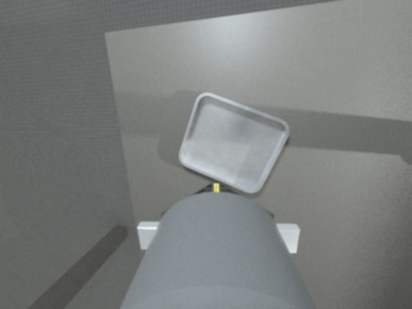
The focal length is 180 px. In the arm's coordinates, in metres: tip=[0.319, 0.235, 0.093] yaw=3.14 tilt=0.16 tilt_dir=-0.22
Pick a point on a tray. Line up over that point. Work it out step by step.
Tray: at (232, 142)
Going straight down, the gripper lands at: (231, 144)
Error right in the picture ~ 0.001 m
Error up in the picture ~ 0.004 m
Picture right, in the arm's axes = (cos(yaw), sin(yaw)) = (cos(3.14), sin(3.14)) = (-1.000, 0.002)
Picture up, in the arm's axes = (-sin(yaw), cos(yaw)) = (-0.002, -1.000)
Move = error right * picture right + error up * picture up = 0.001 * (-1.000, 0.002) + 0.004 * (-0.002, -1.000) = (-0.001, -0.004) m
New position = tip + move = (0.319, 0.235) + (-0.001, -0.004) = (0.318, 0.231) m
Length of the move = sqrt((-0.001)**2 + (-0.004)**2) = 0.004 m
Lined up before moving (within 0.02 m)? 0.004 < 0.02, so yes
